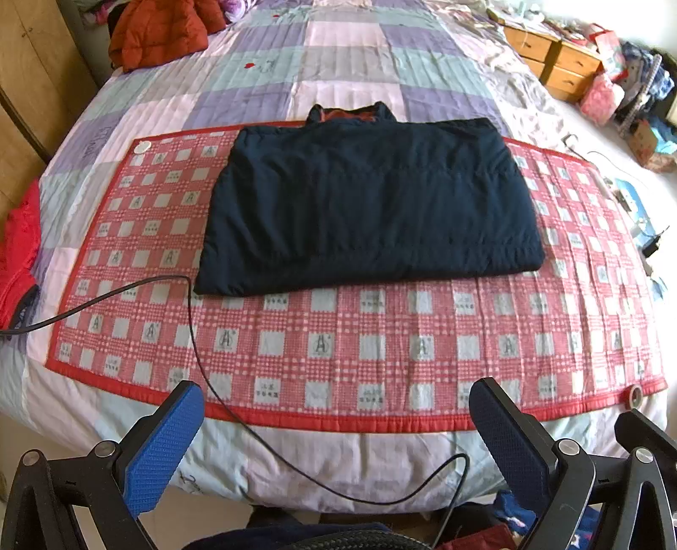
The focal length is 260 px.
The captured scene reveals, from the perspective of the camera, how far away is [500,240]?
1.244 ft

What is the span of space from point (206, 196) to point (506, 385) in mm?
596

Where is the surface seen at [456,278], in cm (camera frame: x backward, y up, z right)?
(-37.8, 0.0, 17.9)

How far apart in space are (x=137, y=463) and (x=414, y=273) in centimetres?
37.2

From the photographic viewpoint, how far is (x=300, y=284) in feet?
1.233

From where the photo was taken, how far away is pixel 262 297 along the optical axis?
15.02 inches

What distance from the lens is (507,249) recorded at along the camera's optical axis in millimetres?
374

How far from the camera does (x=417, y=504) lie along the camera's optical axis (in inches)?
10.33

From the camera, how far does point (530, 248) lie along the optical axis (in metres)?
0.374

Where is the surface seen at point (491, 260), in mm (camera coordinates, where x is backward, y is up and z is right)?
(-372, 28, 241)

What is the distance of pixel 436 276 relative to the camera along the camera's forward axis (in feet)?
1.230

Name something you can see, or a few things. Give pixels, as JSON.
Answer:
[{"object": "dark navy jacket", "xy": [367, 203]}, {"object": "red checked mat", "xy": [381, 334]}, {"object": "black cable", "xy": [191, 325]}]

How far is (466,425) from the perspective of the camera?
302 millimetres
